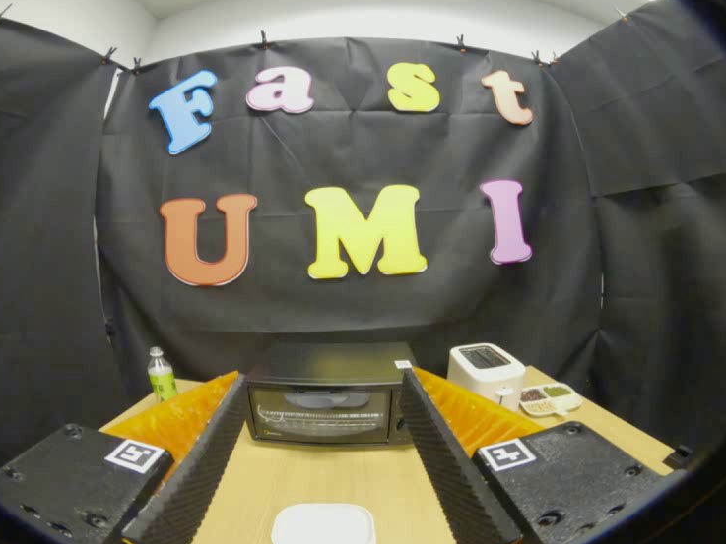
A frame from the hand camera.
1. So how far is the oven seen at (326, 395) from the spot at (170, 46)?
about 168.8 cm
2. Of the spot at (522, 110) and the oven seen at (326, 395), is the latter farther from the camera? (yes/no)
no
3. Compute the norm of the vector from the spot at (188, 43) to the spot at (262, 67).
about 53.3 cm
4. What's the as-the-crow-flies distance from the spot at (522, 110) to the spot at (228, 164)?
about 108.8 cm
